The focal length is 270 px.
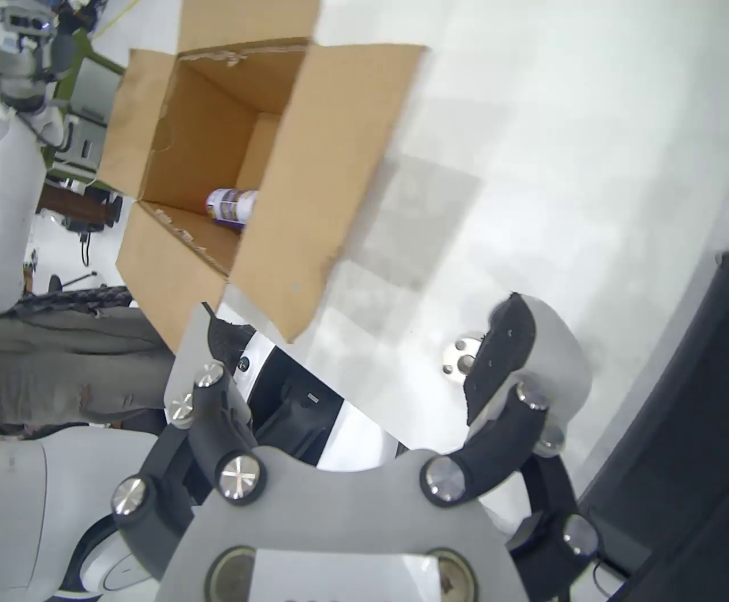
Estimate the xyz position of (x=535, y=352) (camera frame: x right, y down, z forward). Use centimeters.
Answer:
(5.1, 1.7, 7.4)

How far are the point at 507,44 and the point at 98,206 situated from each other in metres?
3.289

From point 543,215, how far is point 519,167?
0.190 ft

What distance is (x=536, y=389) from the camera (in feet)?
0.230

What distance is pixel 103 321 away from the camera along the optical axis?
31.20 inches

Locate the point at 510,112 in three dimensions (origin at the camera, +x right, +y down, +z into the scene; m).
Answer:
(0.171, -0.197, 0.280)

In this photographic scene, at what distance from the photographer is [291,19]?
22.7 centimetres

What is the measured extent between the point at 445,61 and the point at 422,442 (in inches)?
18.77

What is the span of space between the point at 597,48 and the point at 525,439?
1.264ft

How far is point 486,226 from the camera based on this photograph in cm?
29.3

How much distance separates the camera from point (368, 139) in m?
0.183

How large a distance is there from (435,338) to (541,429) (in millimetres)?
263

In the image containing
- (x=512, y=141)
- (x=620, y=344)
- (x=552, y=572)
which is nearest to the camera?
(x=552, y=572)

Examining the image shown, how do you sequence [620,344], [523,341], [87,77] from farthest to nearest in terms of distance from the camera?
[87,77]
[620,344]
[523,341]

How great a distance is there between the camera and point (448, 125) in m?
0.318

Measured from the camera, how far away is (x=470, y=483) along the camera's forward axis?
55mm

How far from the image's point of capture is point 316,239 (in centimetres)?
21.1

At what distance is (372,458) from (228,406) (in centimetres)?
66.6

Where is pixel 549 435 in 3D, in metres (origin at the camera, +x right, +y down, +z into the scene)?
(0.055, 0.039, 0.072)

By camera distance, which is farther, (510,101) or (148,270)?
(148,270)

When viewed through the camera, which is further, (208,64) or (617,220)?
(208,64)

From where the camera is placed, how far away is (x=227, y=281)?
0.281 meters

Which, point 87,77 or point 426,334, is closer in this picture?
point 426,334
